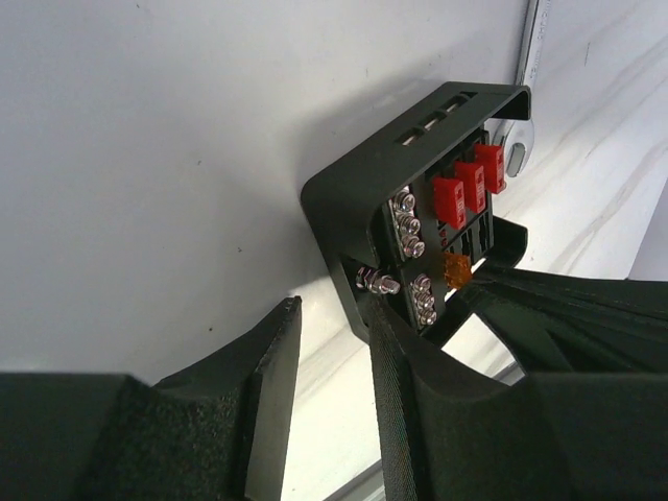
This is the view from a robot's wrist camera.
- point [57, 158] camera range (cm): 9
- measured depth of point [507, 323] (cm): 15
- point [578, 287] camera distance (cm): 13
